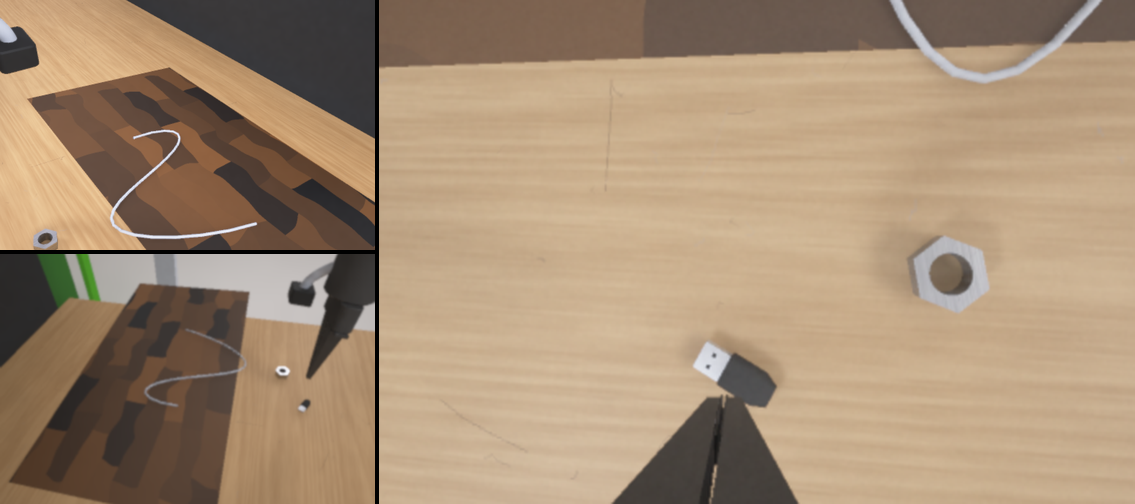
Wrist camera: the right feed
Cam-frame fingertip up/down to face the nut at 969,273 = up
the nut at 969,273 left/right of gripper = right
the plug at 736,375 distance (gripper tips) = 6.5 cm
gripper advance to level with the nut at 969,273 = 6.0 cm
